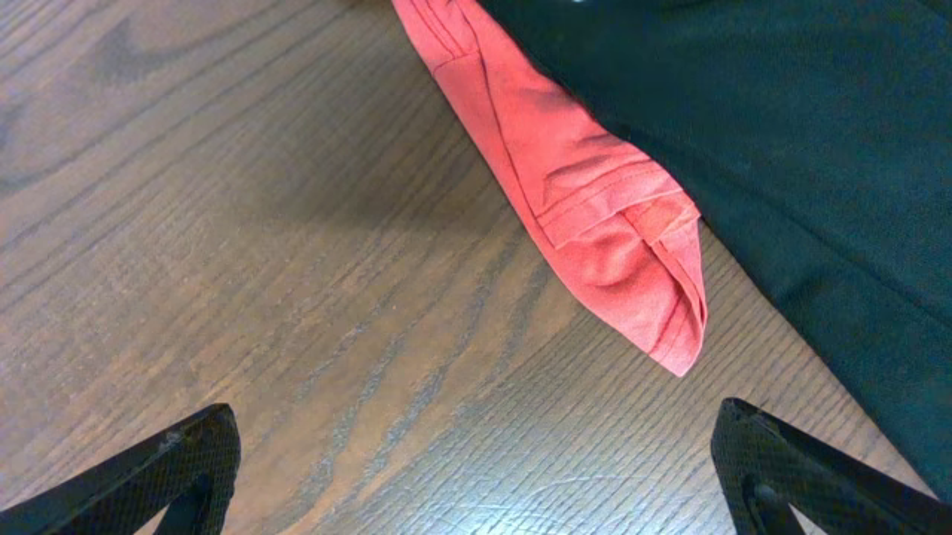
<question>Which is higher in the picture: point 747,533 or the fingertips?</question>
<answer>the fingertips</answer>
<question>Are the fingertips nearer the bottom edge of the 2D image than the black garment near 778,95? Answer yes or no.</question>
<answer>yes</answer>
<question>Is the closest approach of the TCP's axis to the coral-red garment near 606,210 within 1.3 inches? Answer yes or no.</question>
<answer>no</answer>
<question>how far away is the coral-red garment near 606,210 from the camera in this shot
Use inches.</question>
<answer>8.4</answer>
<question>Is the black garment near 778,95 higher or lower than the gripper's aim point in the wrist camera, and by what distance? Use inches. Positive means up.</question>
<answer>2.0</answer>
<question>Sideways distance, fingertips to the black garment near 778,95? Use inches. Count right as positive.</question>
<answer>5.7</answer>
